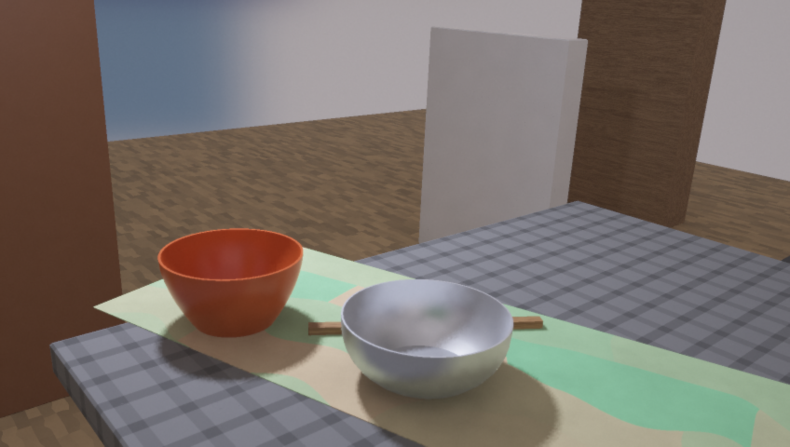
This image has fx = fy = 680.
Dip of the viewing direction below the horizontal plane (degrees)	19
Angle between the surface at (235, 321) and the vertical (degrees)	27
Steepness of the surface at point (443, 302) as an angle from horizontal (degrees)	77
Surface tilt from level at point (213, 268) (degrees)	66
